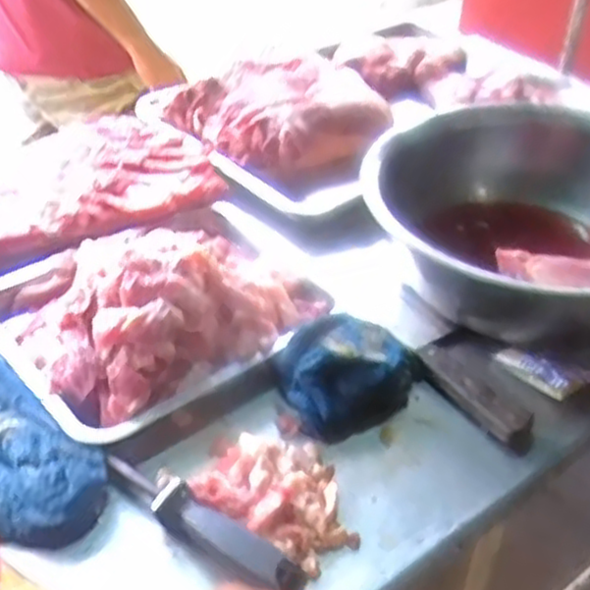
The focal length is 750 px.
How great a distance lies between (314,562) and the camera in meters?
0.55

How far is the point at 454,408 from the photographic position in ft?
2.23

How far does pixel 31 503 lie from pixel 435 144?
1.892 feet

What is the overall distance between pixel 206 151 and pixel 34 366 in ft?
1.44

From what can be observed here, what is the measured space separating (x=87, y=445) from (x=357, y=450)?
228mm

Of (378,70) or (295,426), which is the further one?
(378,70)

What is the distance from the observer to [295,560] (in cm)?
55.1

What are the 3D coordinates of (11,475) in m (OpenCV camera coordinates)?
(-0.224, 0.143, 0.592)

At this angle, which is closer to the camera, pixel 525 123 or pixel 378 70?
pixel 525 123

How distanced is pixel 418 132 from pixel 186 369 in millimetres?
400

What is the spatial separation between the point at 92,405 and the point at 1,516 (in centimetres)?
12.0

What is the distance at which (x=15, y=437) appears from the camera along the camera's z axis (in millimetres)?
623

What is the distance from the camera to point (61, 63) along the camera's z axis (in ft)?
4.76

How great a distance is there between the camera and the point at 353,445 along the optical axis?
2.133ft

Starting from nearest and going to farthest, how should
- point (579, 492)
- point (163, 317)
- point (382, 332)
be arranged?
point (163, 317), point (382, 332), point (579, 492)

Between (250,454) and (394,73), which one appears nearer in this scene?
(250,454)

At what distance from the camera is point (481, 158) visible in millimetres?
903

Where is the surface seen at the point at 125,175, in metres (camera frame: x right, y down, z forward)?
(-0.200, -0.140, 0.908)

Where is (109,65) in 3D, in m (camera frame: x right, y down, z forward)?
(-0.337, -0.416, 1.421)

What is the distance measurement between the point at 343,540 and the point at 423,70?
890 mm

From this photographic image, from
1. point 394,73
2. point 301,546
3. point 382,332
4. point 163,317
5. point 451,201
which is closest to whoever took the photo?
point 301,546

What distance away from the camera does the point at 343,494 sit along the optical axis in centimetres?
60.8

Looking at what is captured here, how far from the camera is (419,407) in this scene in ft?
2.26
